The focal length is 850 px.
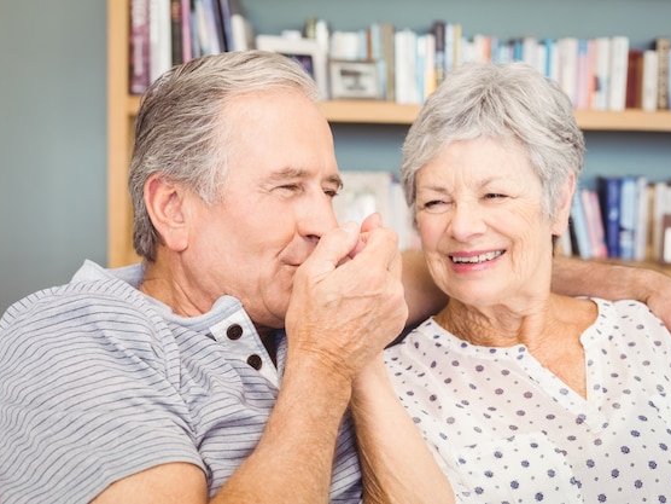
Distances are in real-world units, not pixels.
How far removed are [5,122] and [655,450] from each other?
257cm

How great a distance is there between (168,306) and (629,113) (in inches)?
83.2

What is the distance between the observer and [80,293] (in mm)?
1154

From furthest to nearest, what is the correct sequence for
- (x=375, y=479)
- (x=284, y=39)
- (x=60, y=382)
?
(x=284, y=39) → (x=375, y=479) → (x=60, y=382)

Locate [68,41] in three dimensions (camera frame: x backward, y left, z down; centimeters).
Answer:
(-314, 99, -77)

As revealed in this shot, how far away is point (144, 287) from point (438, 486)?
571mm

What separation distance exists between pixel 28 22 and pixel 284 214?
88.2 inches

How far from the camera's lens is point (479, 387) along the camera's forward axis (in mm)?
1485

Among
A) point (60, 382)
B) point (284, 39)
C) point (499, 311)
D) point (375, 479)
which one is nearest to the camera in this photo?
point (60, 382)

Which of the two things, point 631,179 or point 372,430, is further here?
point 631,179

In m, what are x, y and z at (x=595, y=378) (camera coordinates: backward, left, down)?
(-1.49, -0.46, 0.22)

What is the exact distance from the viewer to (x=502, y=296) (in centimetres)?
151

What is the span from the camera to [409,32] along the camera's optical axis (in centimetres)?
299

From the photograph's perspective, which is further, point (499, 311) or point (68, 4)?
point (68, 4)

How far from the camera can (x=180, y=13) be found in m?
2.78

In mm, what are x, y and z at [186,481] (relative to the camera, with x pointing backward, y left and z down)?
(-989, 174, 267)

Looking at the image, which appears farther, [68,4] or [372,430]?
[68,4]

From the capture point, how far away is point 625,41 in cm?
301

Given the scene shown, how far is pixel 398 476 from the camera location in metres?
1.23

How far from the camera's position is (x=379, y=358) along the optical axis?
1.30 m

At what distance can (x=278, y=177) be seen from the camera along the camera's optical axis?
127 centimetres

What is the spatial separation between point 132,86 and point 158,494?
2038mm

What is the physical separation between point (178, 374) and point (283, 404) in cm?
16
